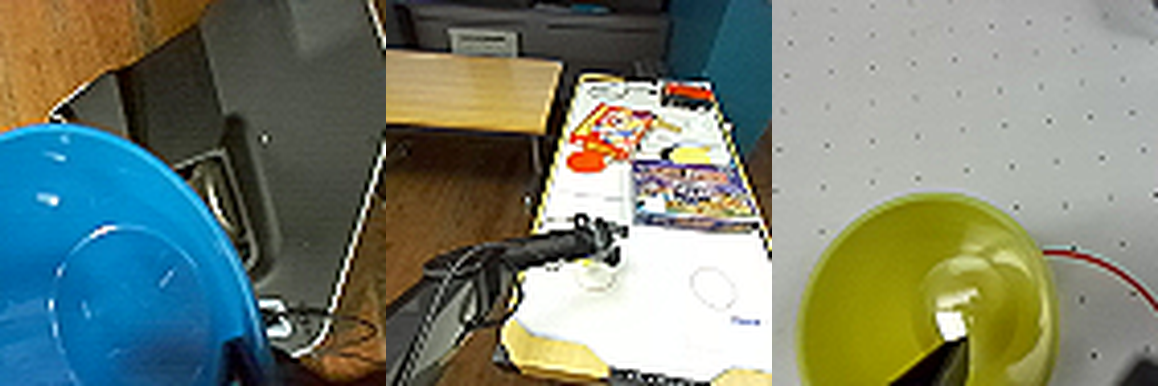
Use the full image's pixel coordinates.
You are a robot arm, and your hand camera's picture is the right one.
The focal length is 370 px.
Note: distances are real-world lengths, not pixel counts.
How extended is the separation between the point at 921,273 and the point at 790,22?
194 mm

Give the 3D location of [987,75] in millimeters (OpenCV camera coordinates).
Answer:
(14, -73, 231)

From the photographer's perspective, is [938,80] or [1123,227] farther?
[938,80]

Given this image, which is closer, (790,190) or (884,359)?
(884,359)

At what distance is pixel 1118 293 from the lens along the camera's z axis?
6.84 inches

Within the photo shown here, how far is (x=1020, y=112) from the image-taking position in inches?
8.60

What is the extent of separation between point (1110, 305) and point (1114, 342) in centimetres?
1.7

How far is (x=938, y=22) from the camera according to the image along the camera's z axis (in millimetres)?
251

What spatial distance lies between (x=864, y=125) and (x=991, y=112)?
74 mm

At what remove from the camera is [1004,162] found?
0.208 meters

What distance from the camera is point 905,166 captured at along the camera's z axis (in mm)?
215

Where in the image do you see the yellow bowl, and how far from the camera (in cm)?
(930,297), 18.1 cm

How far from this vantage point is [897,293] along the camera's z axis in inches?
7.07

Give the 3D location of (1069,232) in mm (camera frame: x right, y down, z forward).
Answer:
(55, 20, 188)

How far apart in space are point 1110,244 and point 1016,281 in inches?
2.09

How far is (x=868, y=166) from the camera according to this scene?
0.217 metres

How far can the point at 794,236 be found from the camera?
0.680 feet

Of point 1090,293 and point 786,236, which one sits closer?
point 1090,293
